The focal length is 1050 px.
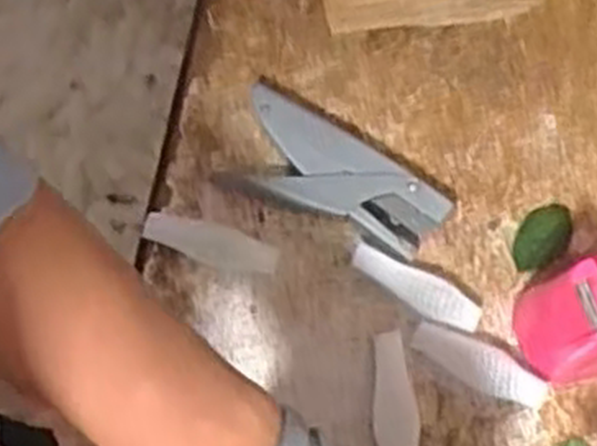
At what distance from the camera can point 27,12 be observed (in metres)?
1.403

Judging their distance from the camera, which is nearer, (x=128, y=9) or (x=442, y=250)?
(x=442, y=250)

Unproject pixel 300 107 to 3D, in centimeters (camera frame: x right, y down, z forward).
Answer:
(0.2, -7.7, 69.7)

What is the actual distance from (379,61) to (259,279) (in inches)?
6.64

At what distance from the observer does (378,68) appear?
704 mm

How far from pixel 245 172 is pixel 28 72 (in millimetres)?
738

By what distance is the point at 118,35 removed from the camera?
1373mm

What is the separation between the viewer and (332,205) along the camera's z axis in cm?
67.1

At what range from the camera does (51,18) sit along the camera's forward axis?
4.552ft

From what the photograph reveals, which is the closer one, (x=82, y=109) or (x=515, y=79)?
(x=515, y=79)

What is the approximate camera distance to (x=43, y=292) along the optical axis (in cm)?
40.5

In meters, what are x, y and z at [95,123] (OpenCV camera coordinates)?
(-0.247, -0.121, 1.289)

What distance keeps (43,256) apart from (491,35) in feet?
1.342

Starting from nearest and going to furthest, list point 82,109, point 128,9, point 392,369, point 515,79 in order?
point 392,369 < point 515,79 < point 82,109 < point 128,9

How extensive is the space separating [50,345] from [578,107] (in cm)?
42.6

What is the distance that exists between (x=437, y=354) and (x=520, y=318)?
61 millimetres

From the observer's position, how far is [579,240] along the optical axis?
66.7 centimetres

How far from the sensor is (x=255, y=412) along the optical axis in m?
0.421

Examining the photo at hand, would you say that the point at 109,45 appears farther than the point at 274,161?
Yes

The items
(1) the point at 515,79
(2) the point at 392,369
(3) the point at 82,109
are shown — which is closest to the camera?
(2) the point at 392,369

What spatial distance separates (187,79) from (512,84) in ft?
0.722

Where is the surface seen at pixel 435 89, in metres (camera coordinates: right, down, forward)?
(0.092, -0.090, 0.706)

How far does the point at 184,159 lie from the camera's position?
694mm
